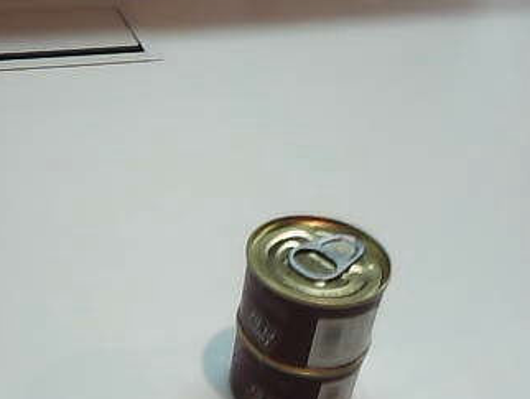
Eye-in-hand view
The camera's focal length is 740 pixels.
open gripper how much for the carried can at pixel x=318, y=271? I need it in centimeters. 4.9
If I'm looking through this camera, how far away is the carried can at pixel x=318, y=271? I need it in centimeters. 27.4
